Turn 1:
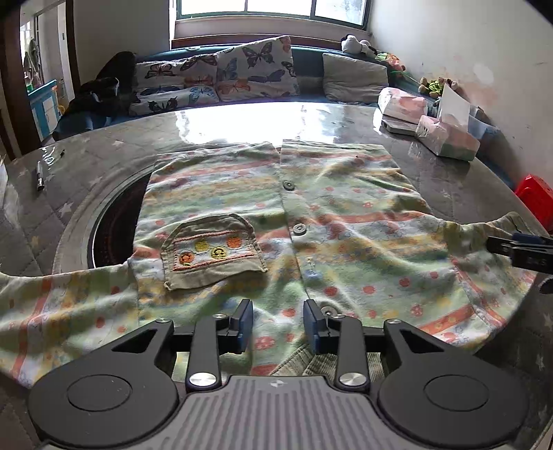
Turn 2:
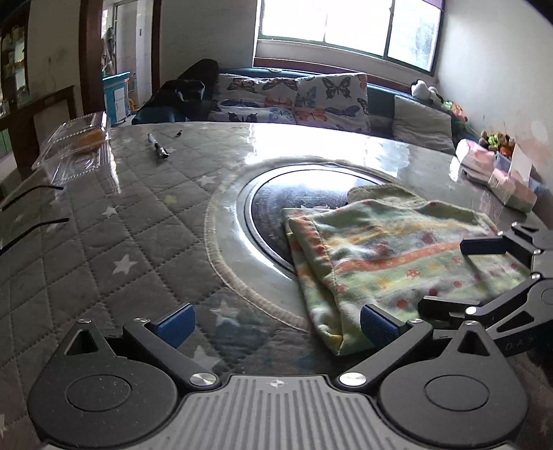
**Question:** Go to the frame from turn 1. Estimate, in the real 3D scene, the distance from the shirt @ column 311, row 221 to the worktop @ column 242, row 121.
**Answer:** I'd say 276 millimetres.

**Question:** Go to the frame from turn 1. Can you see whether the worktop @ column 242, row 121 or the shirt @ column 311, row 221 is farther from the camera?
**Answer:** The worktop is the farther one.

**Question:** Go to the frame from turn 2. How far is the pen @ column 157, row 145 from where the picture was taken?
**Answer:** It's 378 millimetres away.

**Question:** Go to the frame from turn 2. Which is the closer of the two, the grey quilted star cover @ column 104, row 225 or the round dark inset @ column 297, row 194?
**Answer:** That would be the grey quilted star cover.

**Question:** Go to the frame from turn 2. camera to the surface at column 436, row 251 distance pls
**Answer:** Around 223 millimetres.

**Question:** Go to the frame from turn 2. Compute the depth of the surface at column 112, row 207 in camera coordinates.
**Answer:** Maybe 258 millimetres.

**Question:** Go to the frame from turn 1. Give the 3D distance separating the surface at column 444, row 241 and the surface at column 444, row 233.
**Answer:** I get 11 millimetres.

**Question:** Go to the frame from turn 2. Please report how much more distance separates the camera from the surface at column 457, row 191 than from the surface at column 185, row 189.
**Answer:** That's about 103 millimetres.

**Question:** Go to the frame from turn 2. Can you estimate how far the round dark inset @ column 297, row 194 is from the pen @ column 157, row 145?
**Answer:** About 261 millimetres apart.

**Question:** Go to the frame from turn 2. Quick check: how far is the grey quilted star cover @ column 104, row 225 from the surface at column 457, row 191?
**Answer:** 569 millimetres

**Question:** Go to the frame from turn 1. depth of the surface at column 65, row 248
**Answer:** 197 millimetres or so.

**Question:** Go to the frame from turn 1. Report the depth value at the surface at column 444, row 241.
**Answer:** Roughly 232 millimetres.

